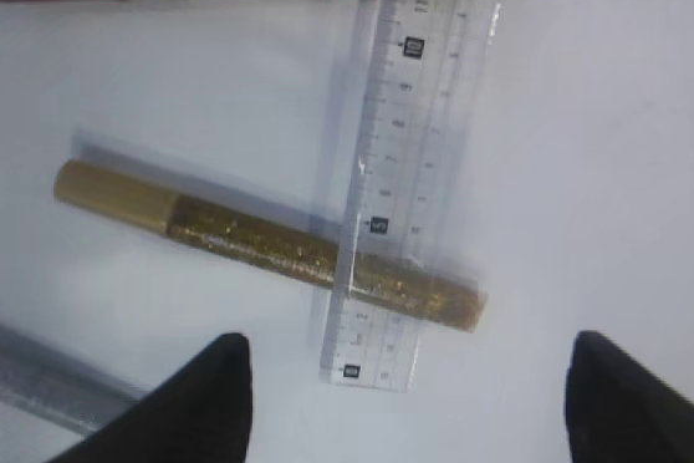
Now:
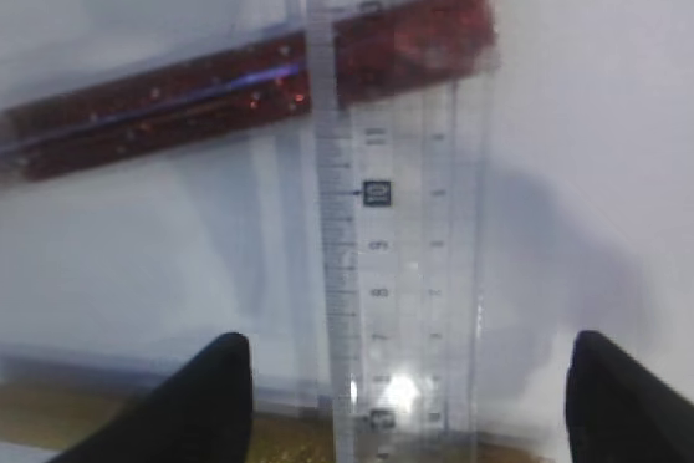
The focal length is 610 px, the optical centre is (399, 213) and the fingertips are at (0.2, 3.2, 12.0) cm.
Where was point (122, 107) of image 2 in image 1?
out of view
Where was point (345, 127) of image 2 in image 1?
out of view
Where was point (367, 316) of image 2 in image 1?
[386, 140]
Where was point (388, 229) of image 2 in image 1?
[415, 76]
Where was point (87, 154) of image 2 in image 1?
out of view
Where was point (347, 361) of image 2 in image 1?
[364, 174]
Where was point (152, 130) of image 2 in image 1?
out of view
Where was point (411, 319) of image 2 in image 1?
[415, 149]
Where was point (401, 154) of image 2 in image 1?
[435, 22]
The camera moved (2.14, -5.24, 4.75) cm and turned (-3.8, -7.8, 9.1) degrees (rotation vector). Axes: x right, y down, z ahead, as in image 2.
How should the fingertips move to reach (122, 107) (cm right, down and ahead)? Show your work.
Same point in image 1: out of view, so can't triangulate
Estimated depth: about 10.3 cm
Right of the camera = (x - centre x) * depth / focal length = (122 - 399) * 10.3 / 610 = -4.7 cm
Down from the camera = (y - centre y) * depth / focal length = (107 - 213) * 10.3 / 610 = -1.8 cm
Offset = (right, down, depth) - fingertips = (-4.7, -1.8, 10.3) - (0.2, 3.2, 12.0) = (-4.9, -5.0, -1.7) cm
Between the fingers? no
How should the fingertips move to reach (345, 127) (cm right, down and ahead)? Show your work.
Same point in image 1: out of view, so can't triangulate
Estimated depth: about 10.3 cm
Right of the camera = (x - centre x) * depth / focal length = (345 - 399) * 10.3 / 610 = -0.9 cm
Down from the camera = (y - centre y) * depth / focal length = (127 - 213) * 10.3 / 610 = -1.5 cm
Offset = (right, down, depth) - fingertips = (-0.9, -1.5, 10.3) - (0.2, 3.2, 12.0) = (-1.1, -4.7, -1.7) cm
Between the fingers? no
